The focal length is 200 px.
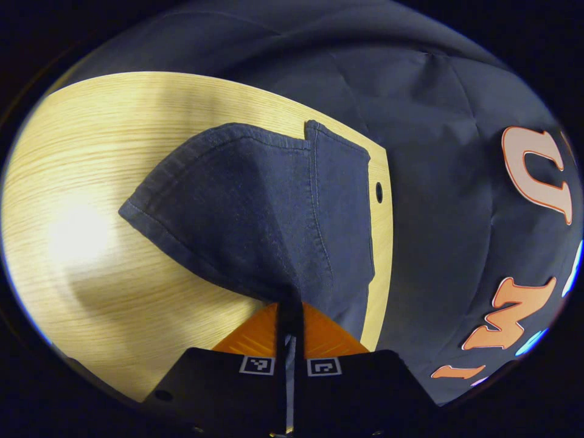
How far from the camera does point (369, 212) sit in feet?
1.267

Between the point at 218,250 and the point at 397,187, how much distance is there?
649 millimetres

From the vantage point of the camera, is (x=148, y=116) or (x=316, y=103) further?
(x=316, y=103)

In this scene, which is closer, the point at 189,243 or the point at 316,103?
the point at 189,243

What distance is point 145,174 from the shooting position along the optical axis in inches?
3.90

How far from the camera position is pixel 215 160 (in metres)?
0.127

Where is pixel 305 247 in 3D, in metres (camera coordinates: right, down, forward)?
(0.016, 0.037, 0.217)

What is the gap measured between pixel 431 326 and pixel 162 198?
0.861 m

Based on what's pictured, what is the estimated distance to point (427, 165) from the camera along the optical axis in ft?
1.636

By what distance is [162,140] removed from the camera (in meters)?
0.107

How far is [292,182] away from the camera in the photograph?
199mm

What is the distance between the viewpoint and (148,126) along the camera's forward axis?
98mm

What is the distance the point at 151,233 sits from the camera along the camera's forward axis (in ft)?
0.331

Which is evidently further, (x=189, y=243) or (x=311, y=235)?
(x=311, y=235)

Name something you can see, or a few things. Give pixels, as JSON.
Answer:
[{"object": "tabletop", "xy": [78, 234]}]

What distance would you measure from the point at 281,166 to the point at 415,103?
615 mm

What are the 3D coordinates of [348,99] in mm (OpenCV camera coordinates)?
(193, -467, 530)

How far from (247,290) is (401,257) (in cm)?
64.0
